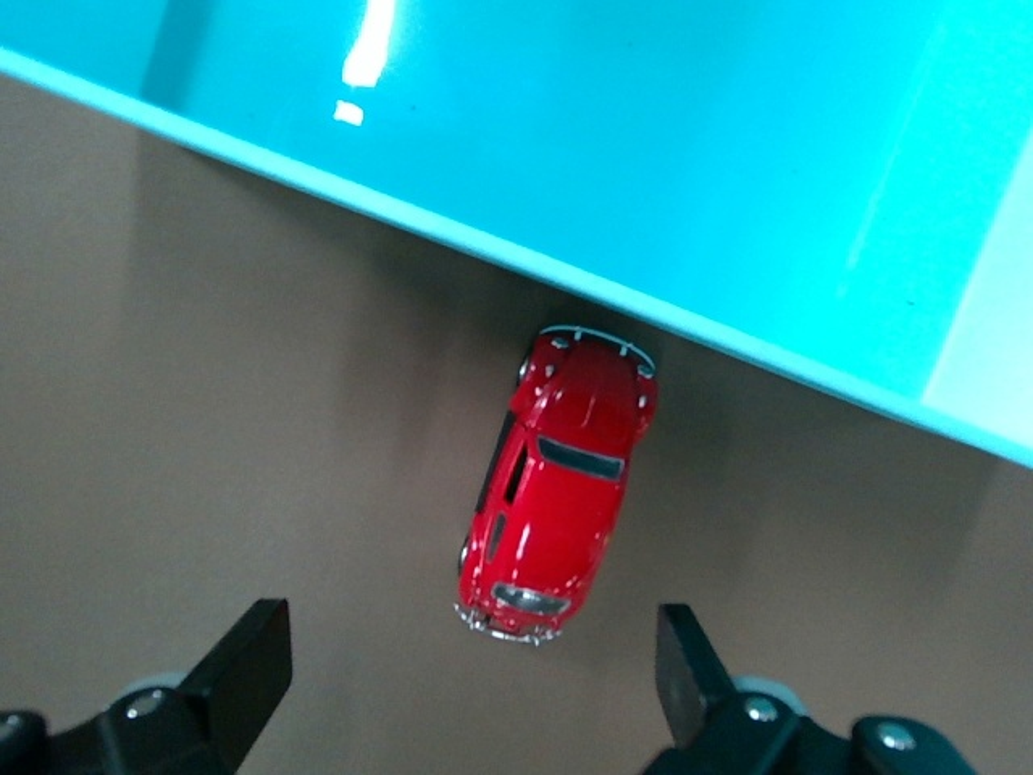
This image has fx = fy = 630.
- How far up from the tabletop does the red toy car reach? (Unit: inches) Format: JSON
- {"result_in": 1.2}
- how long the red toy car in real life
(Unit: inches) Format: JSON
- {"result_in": 4.6}
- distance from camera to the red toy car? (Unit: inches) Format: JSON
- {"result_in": 8.1}
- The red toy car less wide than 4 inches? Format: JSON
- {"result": true}
